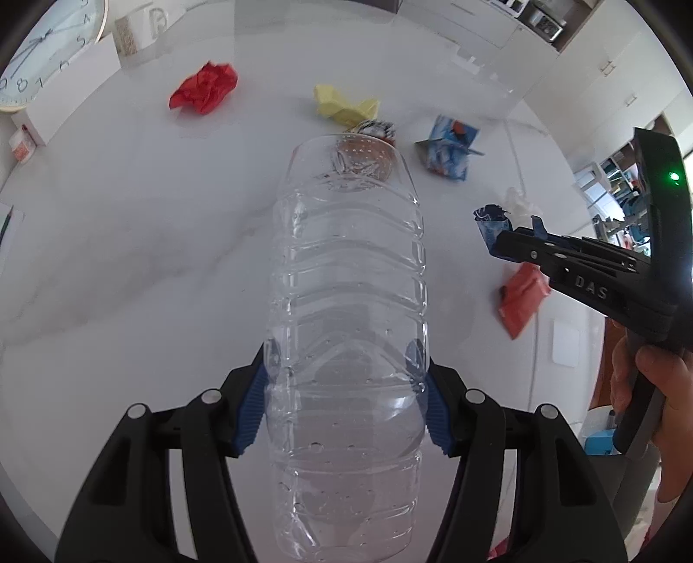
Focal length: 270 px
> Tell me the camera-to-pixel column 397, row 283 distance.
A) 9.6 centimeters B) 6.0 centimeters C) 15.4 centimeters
A
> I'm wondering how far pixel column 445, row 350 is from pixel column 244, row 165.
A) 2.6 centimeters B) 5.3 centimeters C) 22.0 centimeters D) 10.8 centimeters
C
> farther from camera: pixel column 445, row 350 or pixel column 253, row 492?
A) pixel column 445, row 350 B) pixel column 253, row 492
A
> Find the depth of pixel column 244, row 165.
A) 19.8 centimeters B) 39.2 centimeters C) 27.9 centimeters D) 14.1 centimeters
A
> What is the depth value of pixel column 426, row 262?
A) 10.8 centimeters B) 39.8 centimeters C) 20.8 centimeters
C
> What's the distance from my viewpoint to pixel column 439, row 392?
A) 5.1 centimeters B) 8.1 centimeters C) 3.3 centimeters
B
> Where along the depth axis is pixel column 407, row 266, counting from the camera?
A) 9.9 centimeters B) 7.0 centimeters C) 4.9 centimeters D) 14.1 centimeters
A
